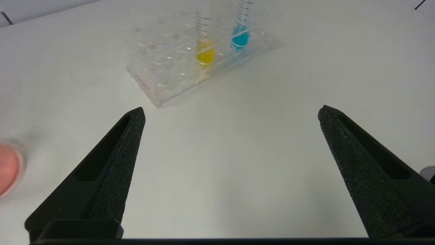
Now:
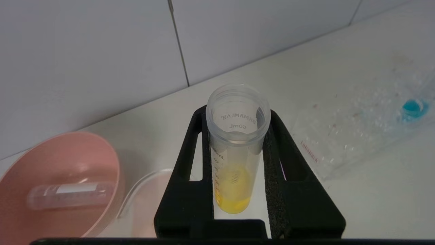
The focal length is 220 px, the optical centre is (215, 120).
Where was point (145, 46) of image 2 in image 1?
out of view
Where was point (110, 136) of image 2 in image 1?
out of view
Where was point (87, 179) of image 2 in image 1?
out of view
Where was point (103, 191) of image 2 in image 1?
out of view
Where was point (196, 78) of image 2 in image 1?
[20, 15]
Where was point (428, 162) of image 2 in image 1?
[254, 88]
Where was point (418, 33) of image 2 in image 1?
out of view
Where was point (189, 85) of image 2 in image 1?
[12, 24]
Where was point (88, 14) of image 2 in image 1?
out of view
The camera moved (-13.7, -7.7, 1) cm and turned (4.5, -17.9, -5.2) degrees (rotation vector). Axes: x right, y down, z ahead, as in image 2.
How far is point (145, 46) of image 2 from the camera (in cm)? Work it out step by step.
Match in image 1: out of view, so can't triangulate
Depth by eye ≈ 32.7 cm
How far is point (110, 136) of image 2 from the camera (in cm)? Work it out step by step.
Match in image 1: out of view, so can't triangulate
Depth by eye ≈ 38.0 cm
